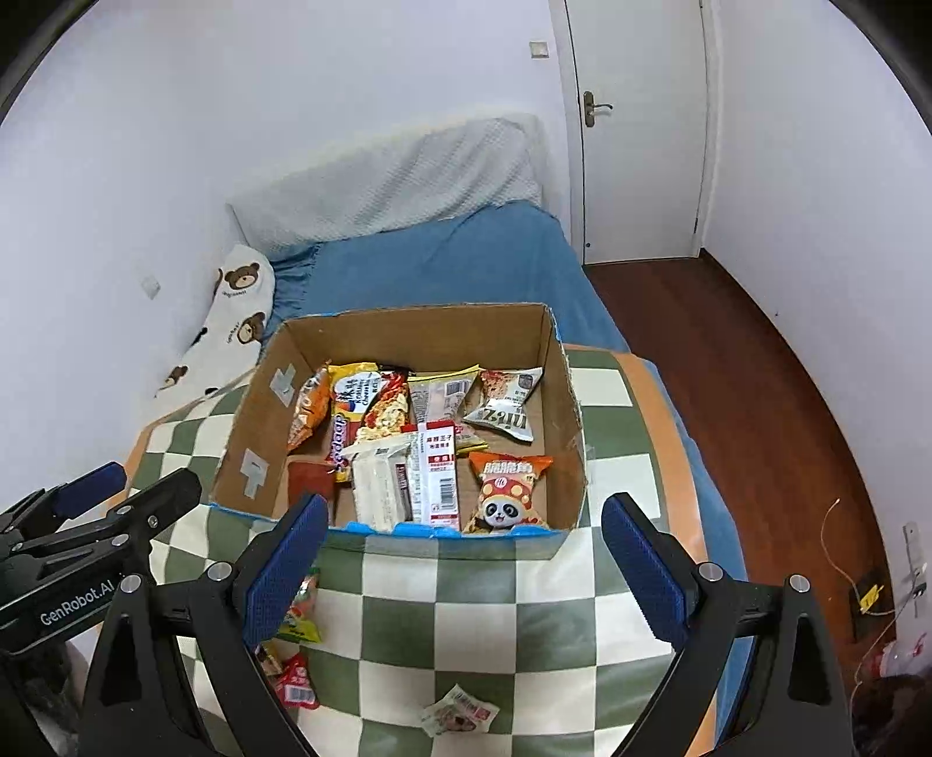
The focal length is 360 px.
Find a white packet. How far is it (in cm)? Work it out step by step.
Location: (506, 390)
Edges: (498, 430), (507, 370)
Size in the image = sqrt((507 - 498)**2 + (430 - 370)**2) = 61 px
Actual size ~ 7.3 cm
Distance = focal length * actual size / size in the image = 360 * 7.3 / 61 = 43.1 cm
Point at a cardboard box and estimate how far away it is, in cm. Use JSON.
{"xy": [444, 338], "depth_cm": 44.2}
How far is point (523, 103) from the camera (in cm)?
129.6
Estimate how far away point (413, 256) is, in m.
1.440
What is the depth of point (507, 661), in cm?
27.8
